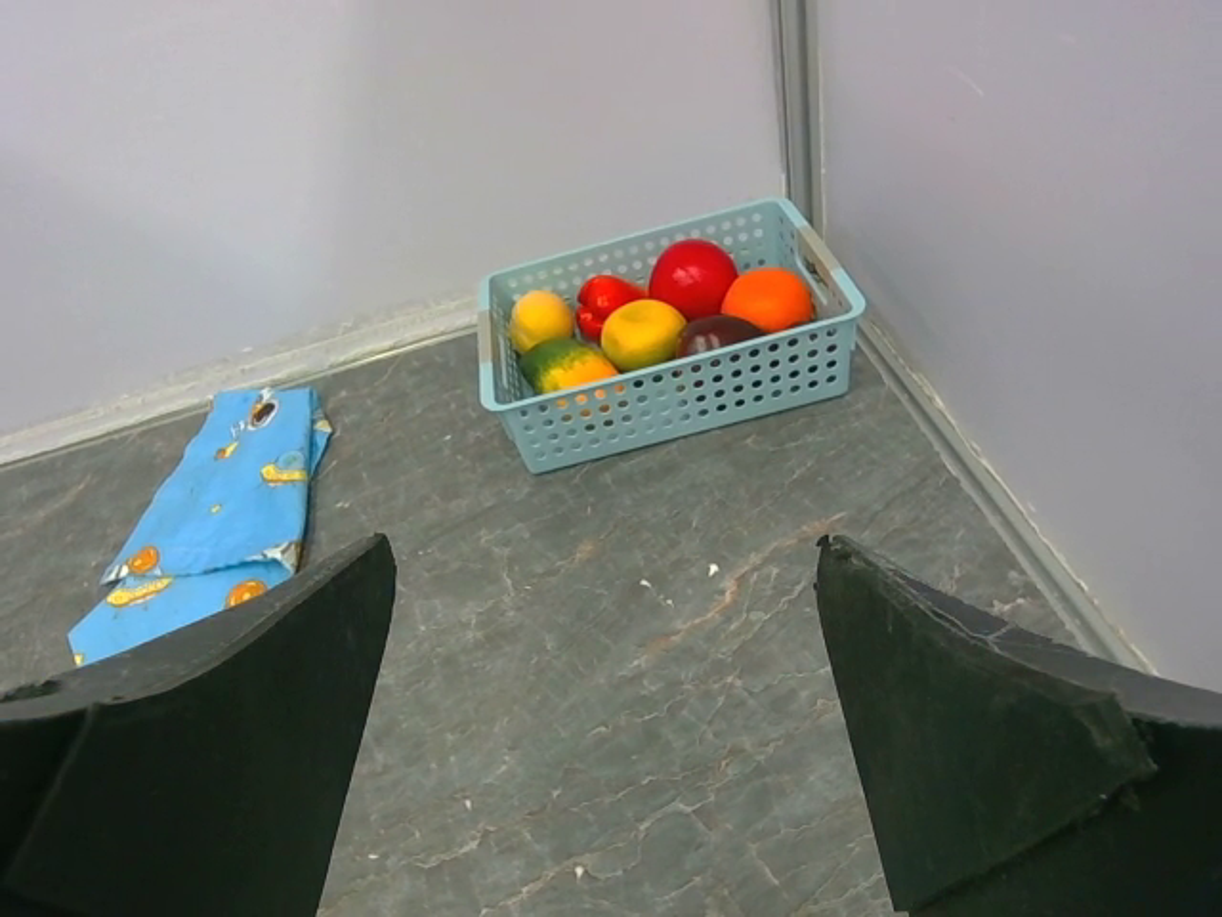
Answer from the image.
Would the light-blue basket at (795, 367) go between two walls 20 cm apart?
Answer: No
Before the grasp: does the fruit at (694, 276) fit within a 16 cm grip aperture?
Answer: Yes
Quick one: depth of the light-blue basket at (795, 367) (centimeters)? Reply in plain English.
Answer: 57.0 cm, roughly.
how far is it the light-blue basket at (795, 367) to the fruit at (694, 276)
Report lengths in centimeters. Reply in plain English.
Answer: I'd say 14.1 cm.
